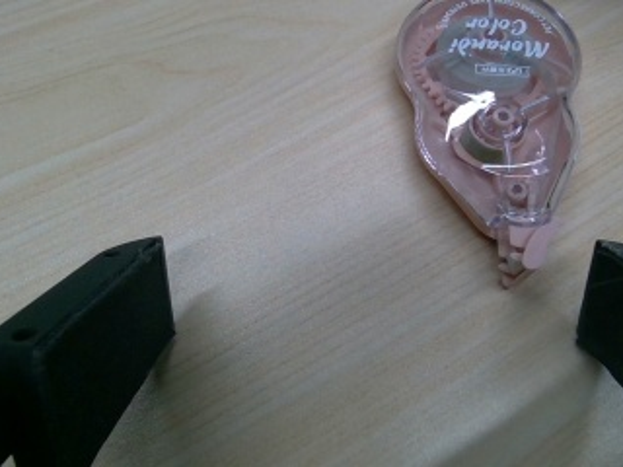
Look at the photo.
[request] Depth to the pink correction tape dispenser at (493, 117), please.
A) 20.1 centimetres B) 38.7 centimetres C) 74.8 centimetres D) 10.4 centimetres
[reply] D
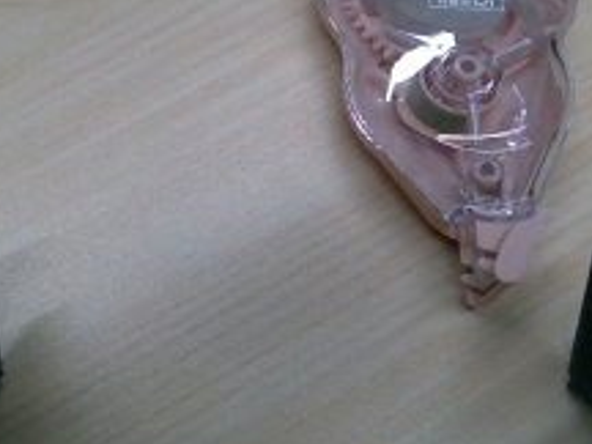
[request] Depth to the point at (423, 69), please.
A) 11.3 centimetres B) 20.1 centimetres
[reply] A
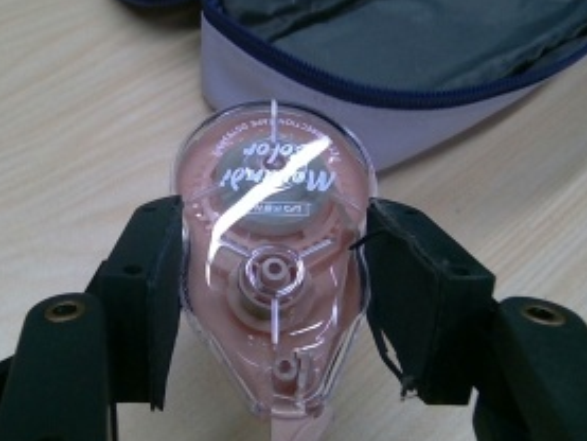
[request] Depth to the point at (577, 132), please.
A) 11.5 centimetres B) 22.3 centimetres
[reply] B
